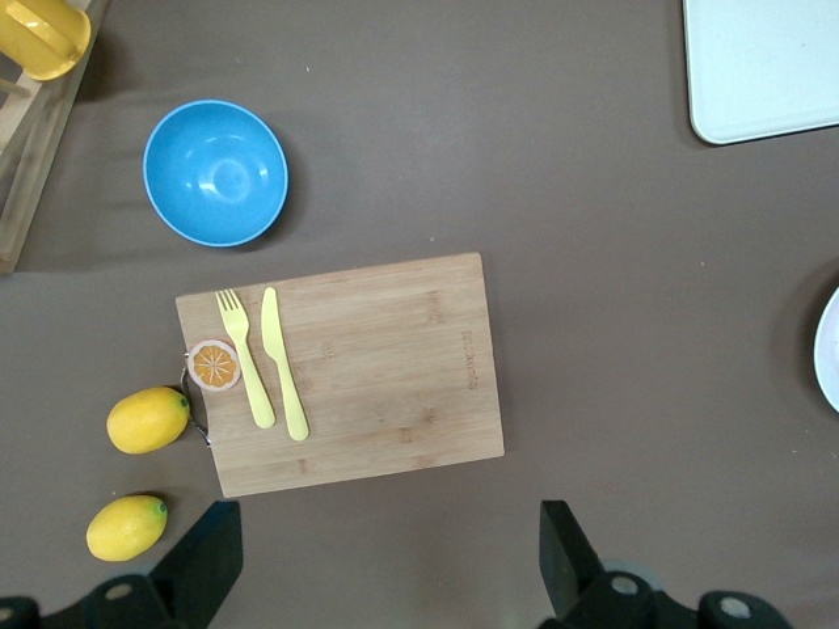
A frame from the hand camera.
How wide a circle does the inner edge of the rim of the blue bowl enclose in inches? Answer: 4.9
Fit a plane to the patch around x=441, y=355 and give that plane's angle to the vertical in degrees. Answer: 90
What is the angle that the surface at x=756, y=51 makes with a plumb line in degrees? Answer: 89
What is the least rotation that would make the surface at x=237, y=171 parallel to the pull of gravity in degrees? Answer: 86
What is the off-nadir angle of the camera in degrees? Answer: 10
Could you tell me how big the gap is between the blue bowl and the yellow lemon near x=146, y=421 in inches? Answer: 6.3
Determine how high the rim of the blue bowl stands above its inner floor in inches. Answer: 1.5
